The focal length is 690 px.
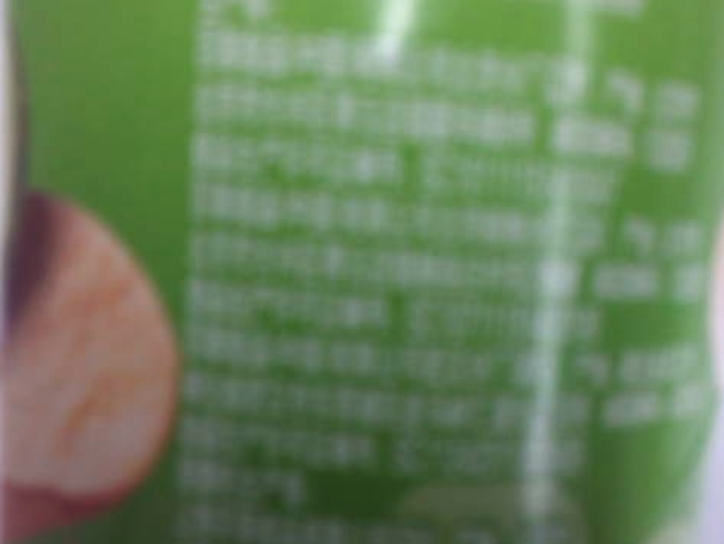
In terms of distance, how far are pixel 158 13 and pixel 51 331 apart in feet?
0.07

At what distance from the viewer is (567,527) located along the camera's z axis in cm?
4.1

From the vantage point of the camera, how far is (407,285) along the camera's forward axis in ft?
0.12

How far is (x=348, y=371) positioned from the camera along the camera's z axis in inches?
1.50

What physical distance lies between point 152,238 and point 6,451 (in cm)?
2.0

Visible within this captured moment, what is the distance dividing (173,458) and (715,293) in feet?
0.12

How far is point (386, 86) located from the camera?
1.42 inches

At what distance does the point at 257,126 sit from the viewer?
0.123 feet

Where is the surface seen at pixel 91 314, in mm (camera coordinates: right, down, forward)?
(-16, 3, 42)

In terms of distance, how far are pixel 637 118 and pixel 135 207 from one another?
0.03m

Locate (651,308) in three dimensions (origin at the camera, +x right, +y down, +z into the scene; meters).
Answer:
(0.018, 0.002, 0.042)

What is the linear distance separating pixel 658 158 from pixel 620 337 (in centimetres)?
1.1

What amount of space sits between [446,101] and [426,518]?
0.02m

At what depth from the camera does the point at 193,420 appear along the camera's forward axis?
0.132ft

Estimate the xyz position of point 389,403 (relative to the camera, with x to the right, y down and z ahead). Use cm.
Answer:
(0.2, 0.7, 3.8)

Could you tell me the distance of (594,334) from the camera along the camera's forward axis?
40 mm

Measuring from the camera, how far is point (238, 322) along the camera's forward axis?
0.04 meters

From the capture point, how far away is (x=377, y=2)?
0.04 m
